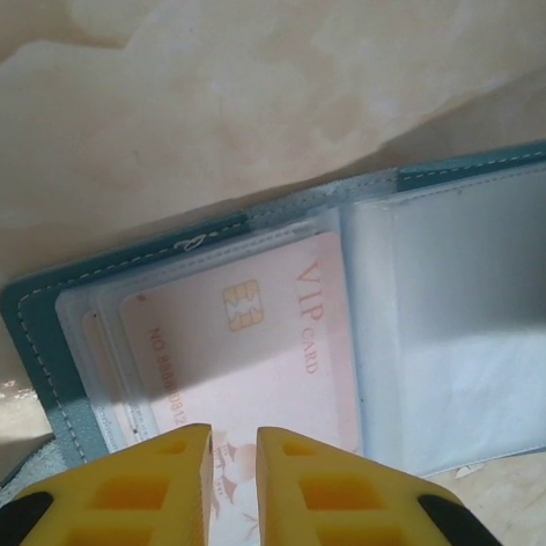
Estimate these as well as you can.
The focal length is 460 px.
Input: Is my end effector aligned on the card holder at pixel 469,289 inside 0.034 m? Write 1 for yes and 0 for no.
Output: 0
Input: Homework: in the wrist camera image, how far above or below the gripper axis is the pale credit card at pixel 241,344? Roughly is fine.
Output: Up 0.01 m
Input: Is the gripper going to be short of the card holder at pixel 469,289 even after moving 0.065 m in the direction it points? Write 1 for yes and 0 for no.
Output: 0
